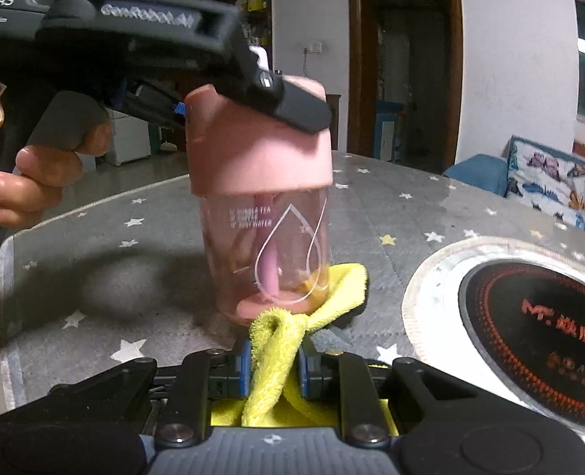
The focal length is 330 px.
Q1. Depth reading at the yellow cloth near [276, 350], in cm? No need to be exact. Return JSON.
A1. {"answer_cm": 11}

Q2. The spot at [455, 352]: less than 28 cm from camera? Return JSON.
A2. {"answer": true}

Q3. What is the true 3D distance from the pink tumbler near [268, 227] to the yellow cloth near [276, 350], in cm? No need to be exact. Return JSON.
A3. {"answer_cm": 6}

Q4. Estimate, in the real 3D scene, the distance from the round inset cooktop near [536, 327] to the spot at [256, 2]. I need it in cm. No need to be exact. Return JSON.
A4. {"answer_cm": 342}

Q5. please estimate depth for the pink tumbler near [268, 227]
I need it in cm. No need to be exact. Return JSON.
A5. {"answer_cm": 16}

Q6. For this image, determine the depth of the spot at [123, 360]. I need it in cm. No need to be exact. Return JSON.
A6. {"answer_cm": 18}

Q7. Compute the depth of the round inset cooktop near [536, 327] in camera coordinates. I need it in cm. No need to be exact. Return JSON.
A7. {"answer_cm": 21}

